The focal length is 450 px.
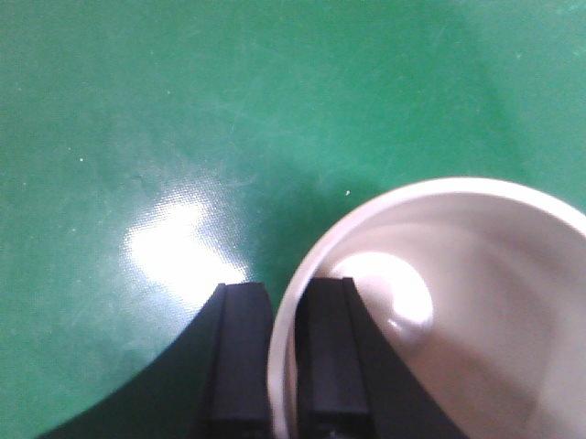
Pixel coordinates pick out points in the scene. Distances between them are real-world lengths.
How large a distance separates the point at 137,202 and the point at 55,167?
1.60 inches

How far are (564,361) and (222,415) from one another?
0.293 ft

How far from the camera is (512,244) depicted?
0.381ft

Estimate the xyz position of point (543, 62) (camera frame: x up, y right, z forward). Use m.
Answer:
(0.062, 0.118, 0.206)

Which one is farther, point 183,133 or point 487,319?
point 183,133

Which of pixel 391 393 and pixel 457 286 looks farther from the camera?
pixel 457 286

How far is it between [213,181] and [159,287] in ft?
0.17

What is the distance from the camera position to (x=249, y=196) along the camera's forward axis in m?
0.20

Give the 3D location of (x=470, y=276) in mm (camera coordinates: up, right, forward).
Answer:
(-24, 58, 142)

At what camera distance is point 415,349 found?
0.17 metres

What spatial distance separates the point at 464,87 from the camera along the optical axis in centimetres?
20.6

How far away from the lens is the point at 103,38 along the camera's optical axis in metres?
0.21

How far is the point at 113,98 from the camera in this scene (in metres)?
0.21

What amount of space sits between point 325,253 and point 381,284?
0.282 feet

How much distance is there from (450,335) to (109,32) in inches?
7.62

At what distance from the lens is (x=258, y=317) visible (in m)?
0.09

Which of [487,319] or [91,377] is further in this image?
[91,377]

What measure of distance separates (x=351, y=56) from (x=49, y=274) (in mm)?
165

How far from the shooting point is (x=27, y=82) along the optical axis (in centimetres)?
20.8

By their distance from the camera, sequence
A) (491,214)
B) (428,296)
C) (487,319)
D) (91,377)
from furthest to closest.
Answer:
(91,377)
(428,296)
(487,319)
(491,214)

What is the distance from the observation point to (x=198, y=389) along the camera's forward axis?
0.07 m

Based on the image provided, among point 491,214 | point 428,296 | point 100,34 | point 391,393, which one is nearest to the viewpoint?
point 391,393

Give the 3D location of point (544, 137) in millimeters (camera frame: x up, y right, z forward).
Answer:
(27, 116, 202)
